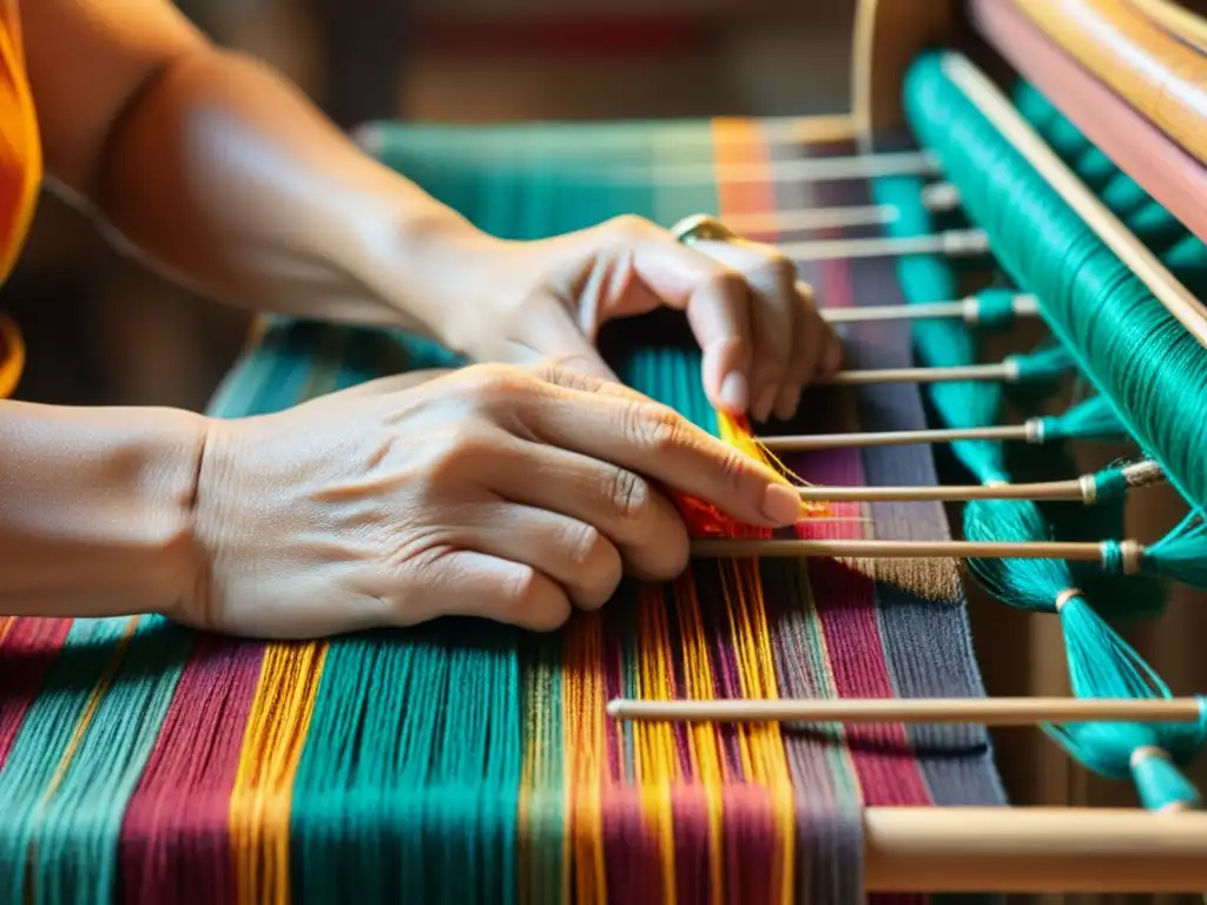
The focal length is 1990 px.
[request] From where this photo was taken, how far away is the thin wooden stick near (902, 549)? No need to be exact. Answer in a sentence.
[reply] The camera is 627 mm from the thin wooden stick near (902, 549).
